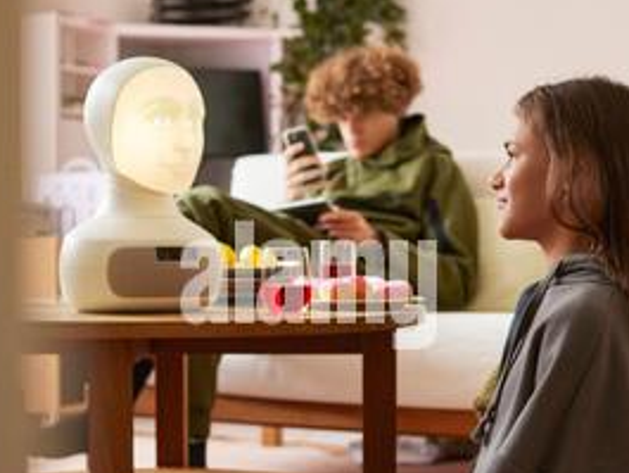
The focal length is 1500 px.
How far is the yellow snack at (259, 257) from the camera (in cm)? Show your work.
Opposite edges: (237, 255), (277, 258)
True span ≈ 5.9 cm
Span in the image = √((277 - 237)² + (258 - 255)²) = 40 px
Distance from the camera = focal length · true span / span in the image = 1500 · 5.9 / 40 = 221.2 cm
